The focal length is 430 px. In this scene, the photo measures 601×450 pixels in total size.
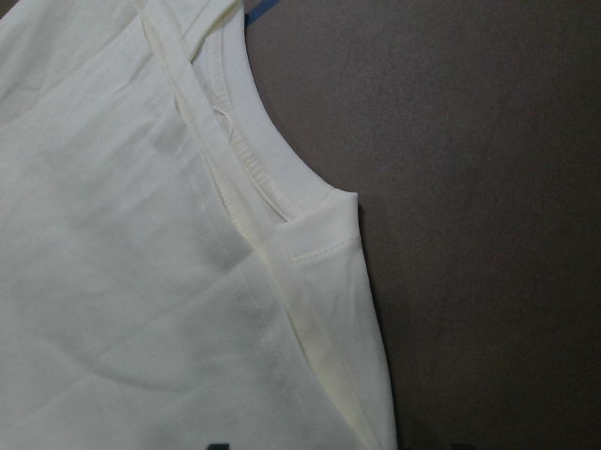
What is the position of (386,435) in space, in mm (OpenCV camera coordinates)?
(34, 85, 173)

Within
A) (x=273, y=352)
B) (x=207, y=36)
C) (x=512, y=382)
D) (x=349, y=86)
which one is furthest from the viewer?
(x=207, y=36)

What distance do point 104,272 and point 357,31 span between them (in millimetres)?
196

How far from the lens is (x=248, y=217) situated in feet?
0.747

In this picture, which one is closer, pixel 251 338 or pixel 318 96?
pixel 251 338

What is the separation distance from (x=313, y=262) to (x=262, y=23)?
157 mm

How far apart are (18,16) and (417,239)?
0.392 metres

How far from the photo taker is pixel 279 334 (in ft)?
0.662

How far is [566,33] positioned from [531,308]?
131mm

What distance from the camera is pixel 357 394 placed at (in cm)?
18.2

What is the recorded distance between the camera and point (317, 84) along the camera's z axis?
0.777 ft

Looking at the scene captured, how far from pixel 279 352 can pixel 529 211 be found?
12.5 cm

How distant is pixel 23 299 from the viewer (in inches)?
10.31

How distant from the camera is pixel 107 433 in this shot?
0.707ft

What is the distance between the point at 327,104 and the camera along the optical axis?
0.757 feet

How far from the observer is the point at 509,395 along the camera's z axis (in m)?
0.164

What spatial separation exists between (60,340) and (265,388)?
12.9 centimetres

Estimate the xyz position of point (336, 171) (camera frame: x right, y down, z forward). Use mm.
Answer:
(18, -26, 218)

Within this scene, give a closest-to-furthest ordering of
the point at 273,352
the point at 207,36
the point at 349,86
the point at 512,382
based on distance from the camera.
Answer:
the point at 512,382
the point at 273,352
the point at 349,86
the point at 207,36

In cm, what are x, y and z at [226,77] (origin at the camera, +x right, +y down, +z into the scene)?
(-4.4, -8.7, 25.8)

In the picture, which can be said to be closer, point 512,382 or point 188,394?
point 512,382

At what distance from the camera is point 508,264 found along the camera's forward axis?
178mm

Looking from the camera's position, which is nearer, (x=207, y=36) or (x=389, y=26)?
(x=389, y=26)
